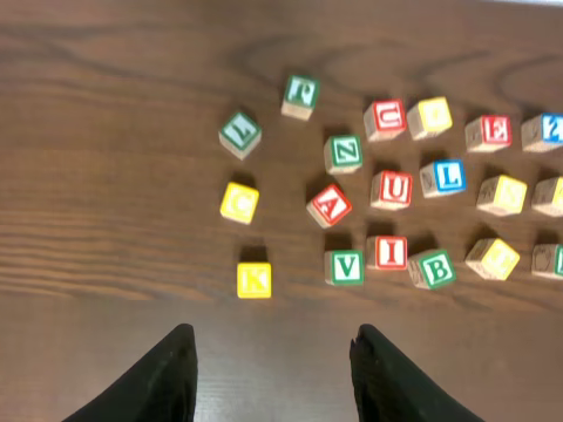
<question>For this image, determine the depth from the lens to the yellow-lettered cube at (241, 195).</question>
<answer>35.3 centimetres.</answer>
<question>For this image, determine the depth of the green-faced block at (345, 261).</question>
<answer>35.3 centimetres.</answer>
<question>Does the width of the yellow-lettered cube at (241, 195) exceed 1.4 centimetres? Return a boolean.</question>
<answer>True</answer>
